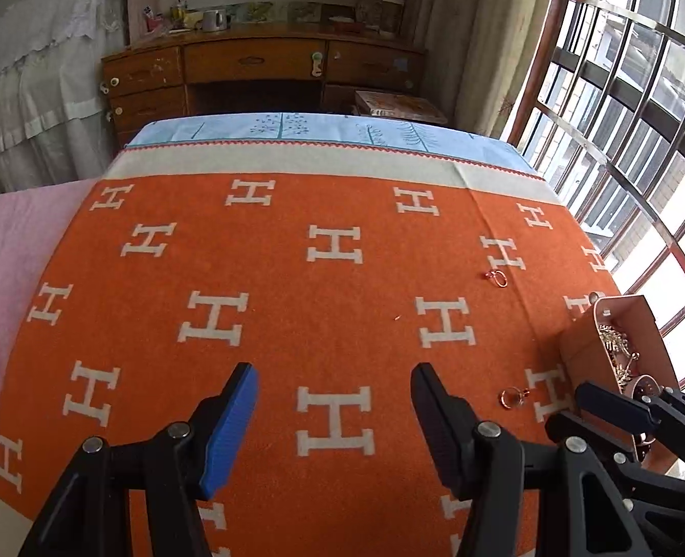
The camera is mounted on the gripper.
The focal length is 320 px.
Query: Depth estimate for point (558, 253), please.
(1) 15 centimeters
(2) 31 centimeters
(3) 62 centimeters
Result: (2) 31 centimeters
Query: Of point (302, 377) and point (602, 224), is the latter farther from the camera?
(1) Yes
(2) No
Result: (1) Yes
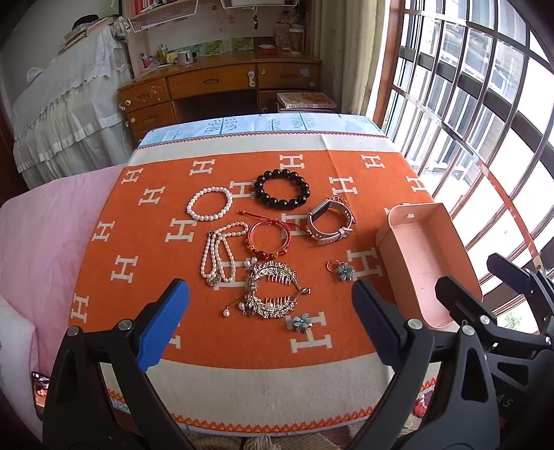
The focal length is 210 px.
Query: Depth estimate for point (232, 308), please.
(1) 15 centimeters
(2) 23 centimeters
Result: (2) 23 centimeters
Query: Of point (108, 208) and point (250, 71), is the latter farther from the camera?
(1) No
(2) Yes
Result: (2) Yes
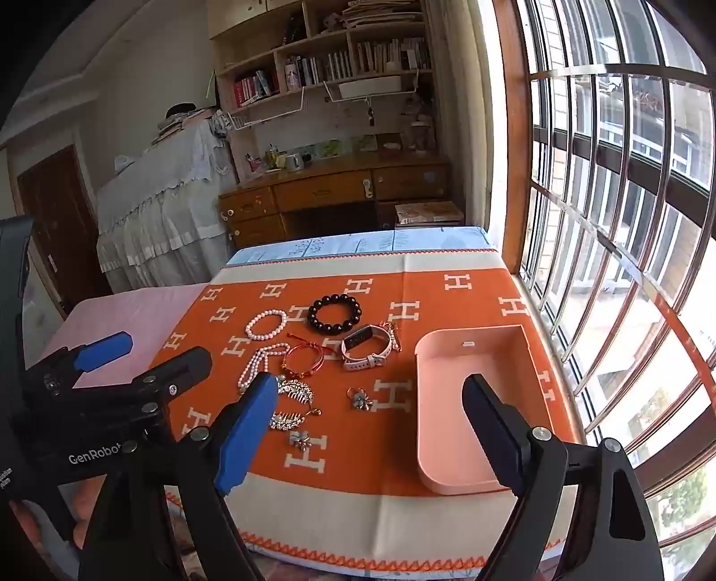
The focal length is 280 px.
Query: Depth estimate for point (255, 285), please.
(1) 55 centimeters
(2) 113 centimeters
Result: (1) 55 centimeters
Query: Of point (497, 101) and point (376, 345), is the latter farther from the camera?
(1) No
(2) Yes
Result: (1) No
